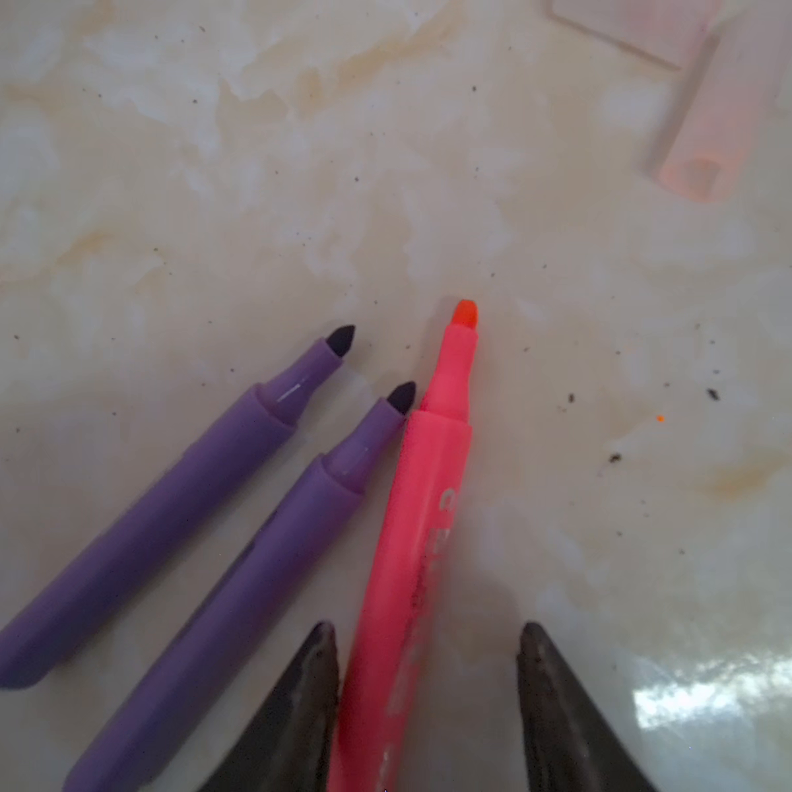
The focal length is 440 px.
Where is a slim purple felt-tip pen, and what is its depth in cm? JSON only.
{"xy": [113, 567], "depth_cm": 10.6}
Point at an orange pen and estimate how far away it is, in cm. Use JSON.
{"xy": [390, 641], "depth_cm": 8.9}
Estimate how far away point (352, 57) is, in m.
0.123
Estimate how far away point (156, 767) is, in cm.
10.3
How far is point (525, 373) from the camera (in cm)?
10.5
